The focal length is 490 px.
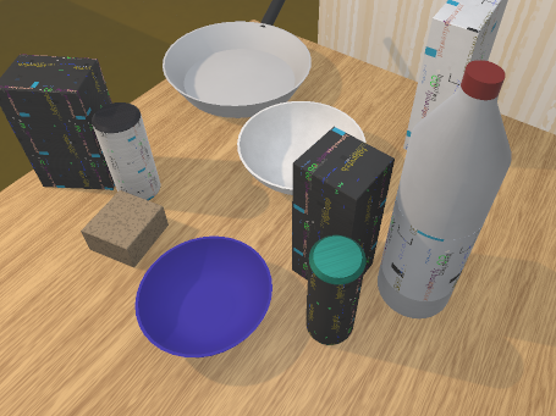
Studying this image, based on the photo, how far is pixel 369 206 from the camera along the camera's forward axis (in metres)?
0.47

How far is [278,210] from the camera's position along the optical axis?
2.181 feet

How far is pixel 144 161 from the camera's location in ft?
2.06

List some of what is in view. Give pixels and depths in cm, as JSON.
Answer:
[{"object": "can", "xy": [127, 149], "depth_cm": 59.8}, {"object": "box", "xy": [458, 39], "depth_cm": 55.5}]

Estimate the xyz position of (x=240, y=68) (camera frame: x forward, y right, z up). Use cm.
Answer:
(85.6, -6.6, 24.4)

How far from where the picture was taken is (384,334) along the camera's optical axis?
0.55 m

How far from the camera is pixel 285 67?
858 mm

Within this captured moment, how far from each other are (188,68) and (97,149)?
0.29 meters

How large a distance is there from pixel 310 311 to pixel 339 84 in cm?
45.5

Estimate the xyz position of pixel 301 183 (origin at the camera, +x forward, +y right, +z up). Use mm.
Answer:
(473, 23, 23)

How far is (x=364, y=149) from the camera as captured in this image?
1.540 ft

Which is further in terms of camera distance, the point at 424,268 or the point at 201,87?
the point at 201,87

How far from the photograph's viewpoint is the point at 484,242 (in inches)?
24.50

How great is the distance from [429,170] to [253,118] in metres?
0.36

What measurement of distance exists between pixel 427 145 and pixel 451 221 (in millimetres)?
76

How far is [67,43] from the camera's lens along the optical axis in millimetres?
2496
